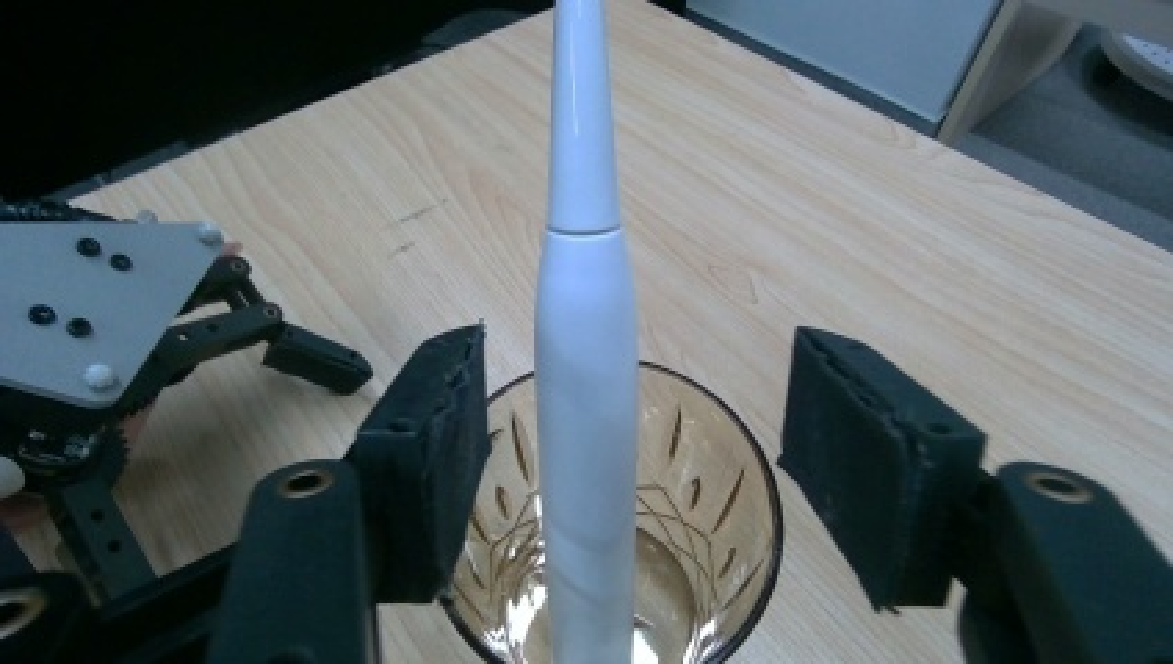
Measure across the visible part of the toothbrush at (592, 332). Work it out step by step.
Real size ~ 2.1 cm
Edges: (538, 332), (634, 332)
Size in the image = 634 - 538 = 96 px
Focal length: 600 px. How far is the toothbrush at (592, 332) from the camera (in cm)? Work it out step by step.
Depth = focal length * real size / size in the image = 600 * 2.1 / 96 = 13.1 cm
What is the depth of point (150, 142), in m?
1.19
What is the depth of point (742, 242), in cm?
32.2
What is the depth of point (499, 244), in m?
0.32
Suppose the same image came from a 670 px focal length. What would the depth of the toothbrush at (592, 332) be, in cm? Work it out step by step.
Depth = focal length * real size / size in the image = 670 * 2.1 / 96 = 14.7 cm
